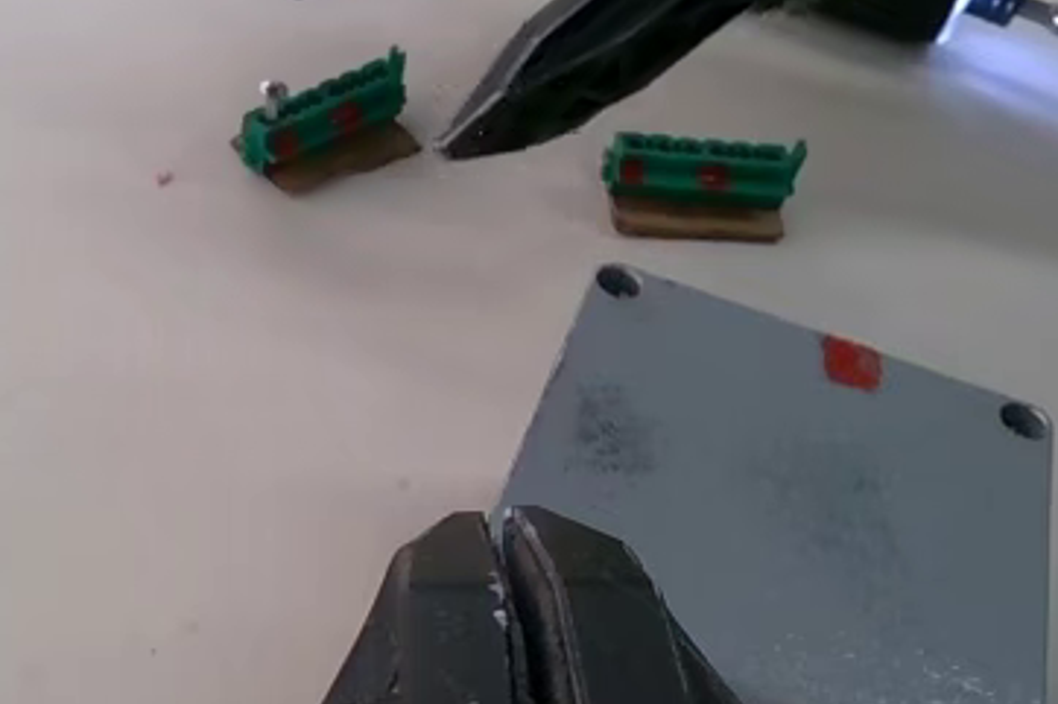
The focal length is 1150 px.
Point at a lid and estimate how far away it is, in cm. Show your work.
Location: (781, 463)
Edge pixels: (534, 423), (1045, 609)
Span in the image = √((1045 - 534)² + (609 - 423)²) = 544 px
Physical span ≈ 7.1 cm
Distance = focal length × physical span / span in the image = 1150 × 7.1 / 544 = 15.0 cm
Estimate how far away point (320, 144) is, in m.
0.265
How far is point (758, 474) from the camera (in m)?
0.157
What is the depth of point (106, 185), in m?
0.255
